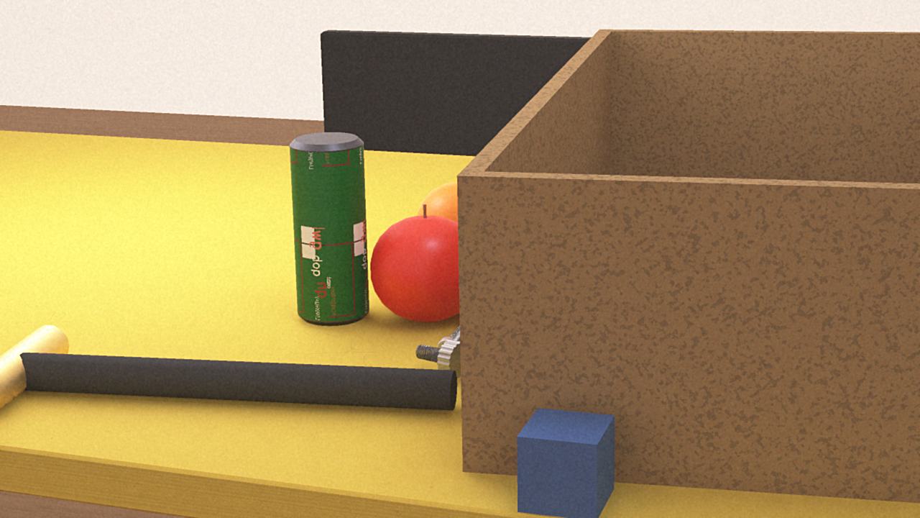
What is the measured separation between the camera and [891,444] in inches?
32.73

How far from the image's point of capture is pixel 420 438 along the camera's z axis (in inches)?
36.89

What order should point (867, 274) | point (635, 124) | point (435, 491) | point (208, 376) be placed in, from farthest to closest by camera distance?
point (635, 124)
point (208, 376)
point (435, 491)
point (867, 274)

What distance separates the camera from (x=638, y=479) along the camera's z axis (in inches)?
34.12

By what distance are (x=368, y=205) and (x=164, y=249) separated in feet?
0.731

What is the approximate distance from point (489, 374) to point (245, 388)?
0.192 metres

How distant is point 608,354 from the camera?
0.851 metres

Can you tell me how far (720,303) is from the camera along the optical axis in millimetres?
831

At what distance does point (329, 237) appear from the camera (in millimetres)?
1126

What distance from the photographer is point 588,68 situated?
1250 mm

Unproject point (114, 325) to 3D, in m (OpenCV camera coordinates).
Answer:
(-0.253, 0.049, 1.159)

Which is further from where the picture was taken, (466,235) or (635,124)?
(635,124)

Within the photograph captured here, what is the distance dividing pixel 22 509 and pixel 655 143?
1636 millimetres

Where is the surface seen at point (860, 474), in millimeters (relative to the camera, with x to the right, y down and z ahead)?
(213, 114, 839)

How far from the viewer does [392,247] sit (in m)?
1.123

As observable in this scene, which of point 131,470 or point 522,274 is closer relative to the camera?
point 522,274

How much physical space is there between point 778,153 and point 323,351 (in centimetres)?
50.3

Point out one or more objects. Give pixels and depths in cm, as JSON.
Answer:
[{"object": "can", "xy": [330, 228], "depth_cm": 112.4}, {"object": "bolt", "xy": [442, 355], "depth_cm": 102.9}]
